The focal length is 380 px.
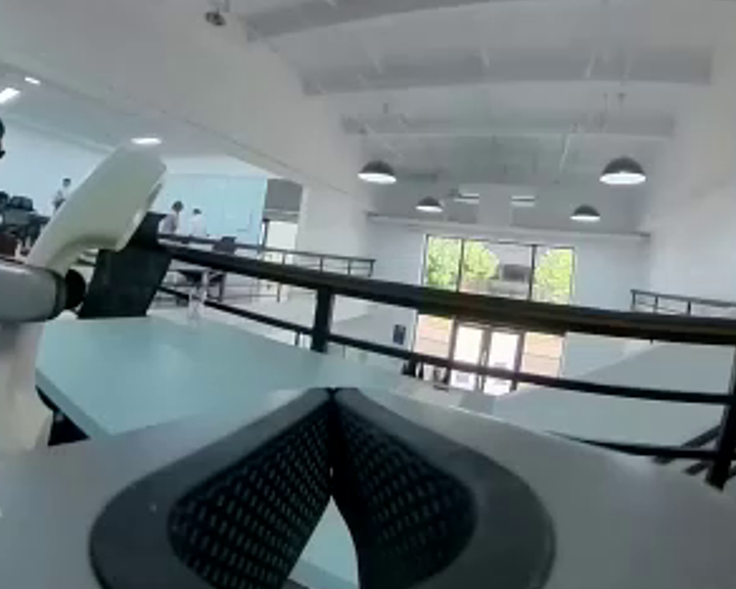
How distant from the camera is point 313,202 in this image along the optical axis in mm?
6038

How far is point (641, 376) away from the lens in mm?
2281

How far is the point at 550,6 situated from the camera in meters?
2.97

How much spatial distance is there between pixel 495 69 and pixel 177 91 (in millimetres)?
4083

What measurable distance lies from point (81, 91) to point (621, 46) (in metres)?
5.96

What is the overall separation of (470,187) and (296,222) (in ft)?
9.98

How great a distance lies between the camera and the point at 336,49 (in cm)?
430.9

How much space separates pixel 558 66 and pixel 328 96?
345.9 centimetres

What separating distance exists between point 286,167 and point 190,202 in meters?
1.68

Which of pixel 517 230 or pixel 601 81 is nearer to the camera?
pixel 601 81

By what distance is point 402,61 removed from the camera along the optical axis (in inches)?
181.11

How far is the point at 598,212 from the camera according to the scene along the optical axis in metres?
6.11

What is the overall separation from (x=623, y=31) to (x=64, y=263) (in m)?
4.98

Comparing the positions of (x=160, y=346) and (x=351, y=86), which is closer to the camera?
(x=160, y=346)

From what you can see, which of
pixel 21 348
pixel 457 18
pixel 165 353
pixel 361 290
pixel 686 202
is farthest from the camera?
pixel 686 202

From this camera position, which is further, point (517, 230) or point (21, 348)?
point (517, 230)

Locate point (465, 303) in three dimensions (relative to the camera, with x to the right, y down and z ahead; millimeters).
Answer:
(311, 33, 1229)

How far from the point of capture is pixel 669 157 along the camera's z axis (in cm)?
474.2

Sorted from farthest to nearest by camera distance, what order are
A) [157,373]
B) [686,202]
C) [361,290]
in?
[686,202] → [361,290] → [157,373]

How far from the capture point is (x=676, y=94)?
3.78 m

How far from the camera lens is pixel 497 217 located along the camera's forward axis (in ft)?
20.61

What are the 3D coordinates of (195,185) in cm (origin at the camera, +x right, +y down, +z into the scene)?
(-280.4, -170.4, 557.9)

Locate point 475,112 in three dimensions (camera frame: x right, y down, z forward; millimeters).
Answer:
(1784, -2859, 5542)
